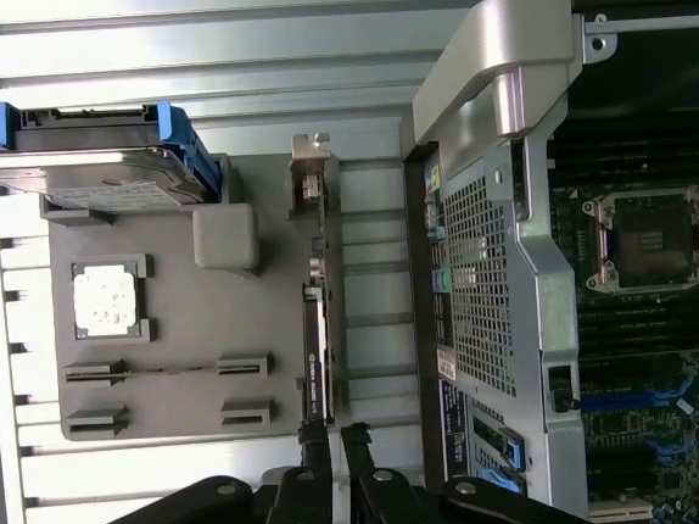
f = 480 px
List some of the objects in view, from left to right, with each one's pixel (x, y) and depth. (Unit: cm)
gray plastic block: [50, 212], 31.9 cm
gray plastic block: [104, 423], 34.2 cm
gray plastic block: [113, 367], 34.7 cm
gray plastic block: [225, 237], 22.1 cm
gray plastic block: [230, 364], 34.0 cm
gray plastic block: [240, 412], 34.3 cm
silver computer case: [492, 104], 21.9 cm

